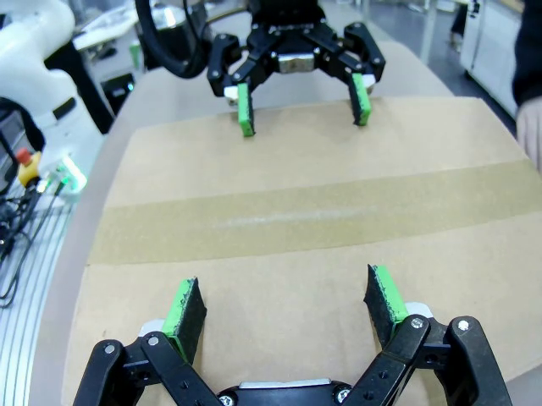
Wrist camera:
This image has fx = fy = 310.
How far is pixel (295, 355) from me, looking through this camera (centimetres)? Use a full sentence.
The distance from the camera to pixel (295, 355) comes out to 12.8 centimetres.
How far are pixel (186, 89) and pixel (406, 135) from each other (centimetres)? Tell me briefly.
The distance from pixel (186, 89) to pixel (406, 135) is 43.0 centimetres.
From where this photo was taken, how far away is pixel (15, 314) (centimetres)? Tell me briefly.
Pixel (15, 314) appears at a camera distance of 40.6 centimetres.
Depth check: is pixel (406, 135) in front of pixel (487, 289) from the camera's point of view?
no
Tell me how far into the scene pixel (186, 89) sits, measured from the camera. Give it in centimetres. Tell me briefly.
The camera is separated from pixel (186, 89) by 52.0 centimetres.
